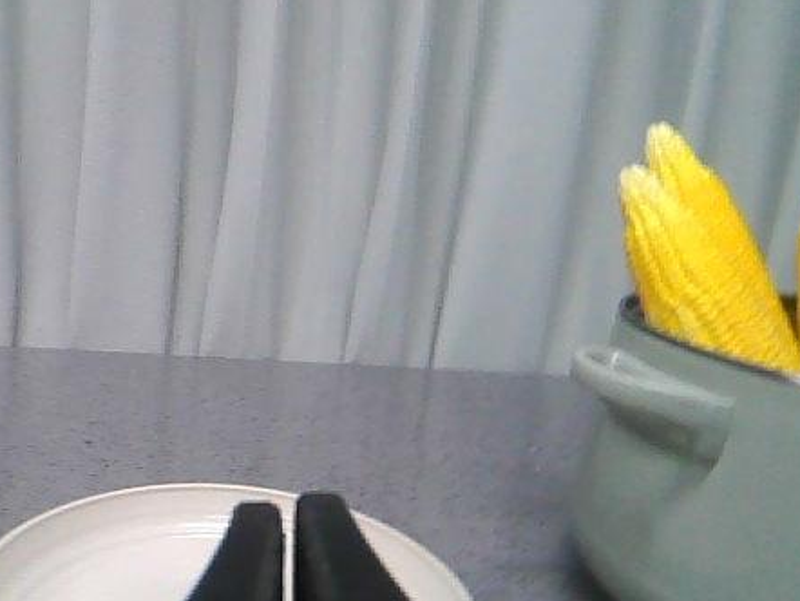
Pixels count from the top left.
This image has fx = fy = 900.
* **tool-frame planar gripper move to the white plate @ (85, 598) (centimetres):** left: 8, then down: 17
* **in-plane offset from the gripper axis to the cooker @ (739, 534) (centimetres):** right: 17, then down: 12
